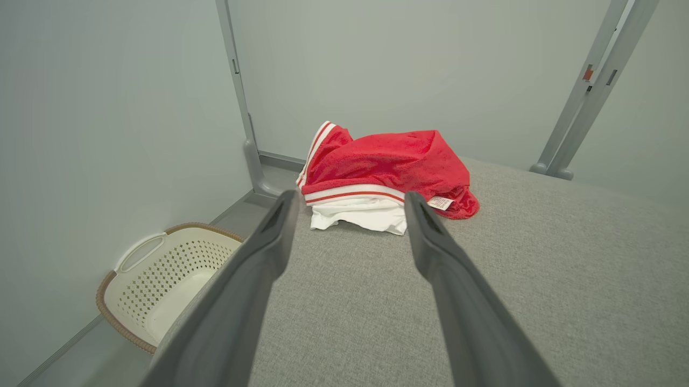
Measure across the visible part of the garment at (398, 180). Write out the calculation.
Physical span ≈ 22.2 cm
Edges: (300, 173), (468, 185)
Apparent span = sqrt((468 - 300)^2 + (185 - 173)^2) = 168 px
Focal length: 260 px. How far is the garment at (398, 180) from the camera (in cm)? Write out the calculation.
Depth = focal length * physical span / apparent span = 260 * 22.2 / 168 = 34.4 cm
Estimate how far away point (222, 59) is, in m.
0.625
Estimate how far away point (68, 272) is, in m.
0.441
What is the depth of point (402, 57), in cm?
71.5
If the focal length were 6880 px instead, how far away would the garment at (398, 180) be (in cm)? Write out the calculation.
Depth = focal length * physical span / apparent span = 6880 * 22.2 / 168 = 909.1 cm
